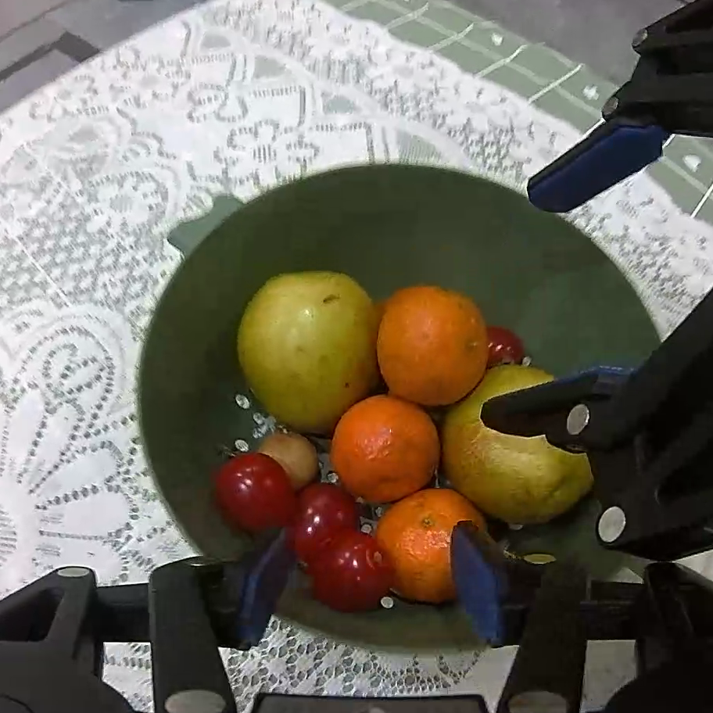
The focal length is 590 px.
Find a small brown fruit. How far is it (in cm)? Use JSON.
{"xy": [292, 454], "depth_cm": 24.4}
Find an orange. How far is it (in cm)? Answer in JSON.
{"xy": [421, 544], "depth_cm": 21.5}
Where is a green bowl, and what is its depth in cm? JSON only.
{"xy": [406, 226], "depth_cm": 26.1}
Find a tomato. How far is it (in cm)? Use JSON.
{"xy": [351, 571], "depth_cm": 20.4}
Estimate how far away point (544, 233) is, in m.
0.243
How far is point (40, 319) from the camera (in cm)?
29.3
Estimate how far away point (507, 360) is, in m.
0.261
